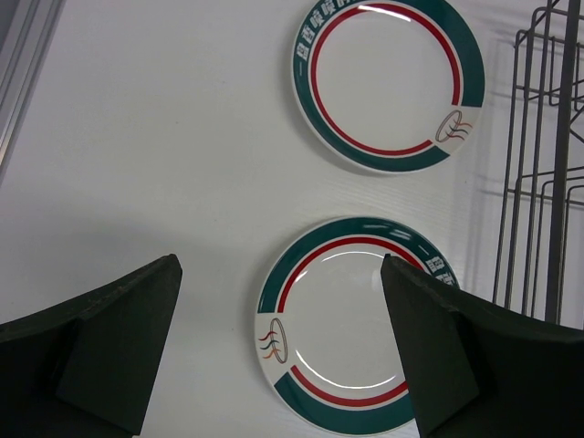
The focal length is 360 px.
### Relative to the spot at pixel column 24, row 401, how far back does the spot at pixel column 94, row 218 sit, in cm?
25.3 cm.

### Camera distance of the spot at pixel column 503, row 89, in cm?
37.9 cm.

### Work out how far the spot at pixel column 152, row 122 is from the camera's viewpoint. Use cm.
33.1 cm.

